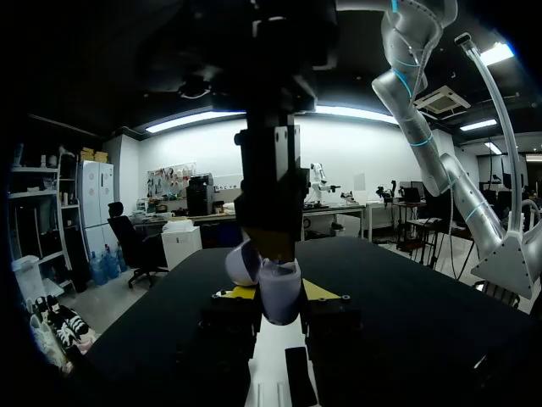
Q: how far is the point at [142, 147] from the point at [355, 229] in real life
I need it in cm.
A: 469 centimeters
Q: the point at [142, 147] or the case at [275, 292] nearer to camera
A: the case at [275, 292]
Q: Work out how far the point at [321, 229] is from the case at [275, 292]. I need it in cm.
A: 323 centimeters
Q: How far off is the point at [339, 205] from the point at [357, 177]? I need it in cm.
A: 79 centimeters
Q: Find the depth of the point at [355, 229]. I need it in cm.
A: 294 centimeters
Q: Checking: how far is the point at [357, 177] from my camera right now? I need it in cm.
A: 285 centimeters
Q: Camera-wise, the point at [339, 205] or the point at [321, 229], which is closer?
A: the point at [339, 205]
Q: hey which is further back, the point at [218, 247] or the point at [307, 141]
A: the point at [307, 141]
